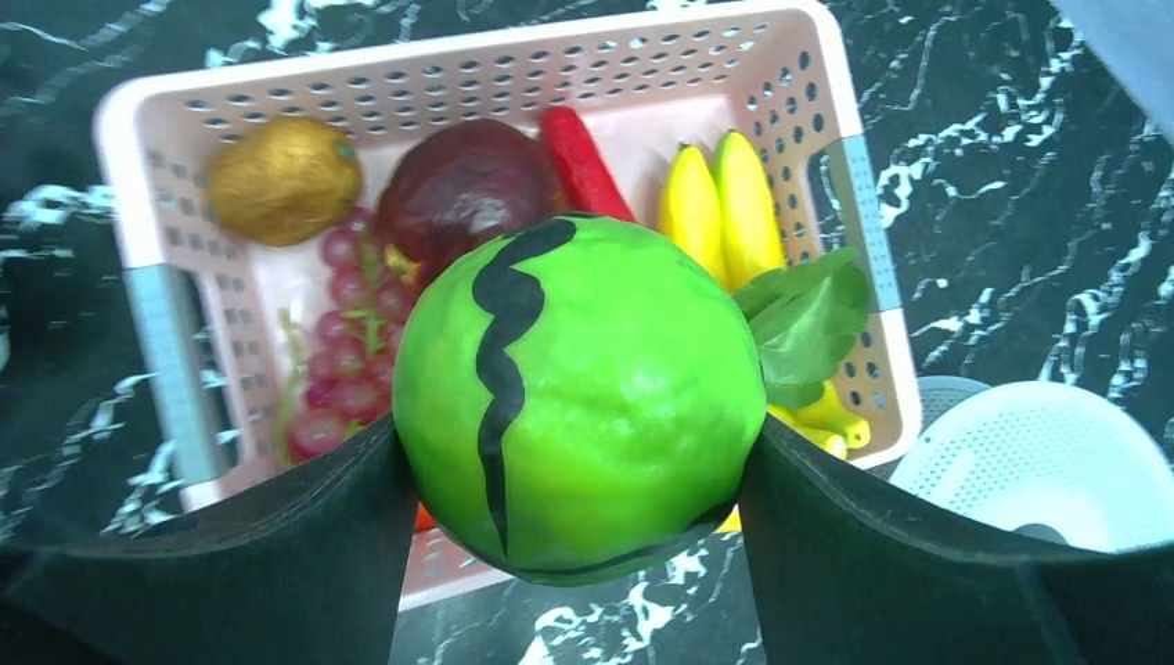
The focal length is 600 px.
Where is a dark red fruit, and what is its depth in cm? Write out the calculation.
Position in the image: (464, 196)
Endpoints: (381, 236), (544, 147)
Size in pixels = √((544 − 381)² + (236 − 147)²) = 186 px
Actual size ≈ 7.8 cm
Depth = focal length × actual size / size in pixels = 600 × 7.8 / 186 = 25.2 cm
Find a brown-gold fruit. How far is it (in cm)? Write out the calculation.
Position in the image: (284, 179)
Endpoints: (217, 218), (350, 145)
Size in pixels = √((350 − 217)² + (218 − 145)²) = 152 px
Actual size ≈ 6.3 cm
Depth = focal length × actual size / size in pixels = 600 × 6.3 / 152 = 24.9 cm
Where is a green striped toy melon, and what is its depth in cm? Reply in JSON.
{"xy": [582, 402], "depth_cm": 9.9}
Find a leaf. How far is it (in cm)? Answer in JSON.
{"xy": [811, 312], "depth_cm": 26.2}
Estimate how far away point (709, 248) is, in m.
0.301
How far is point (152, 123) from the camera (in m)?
0.217
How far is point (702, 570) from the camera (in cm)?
33.5
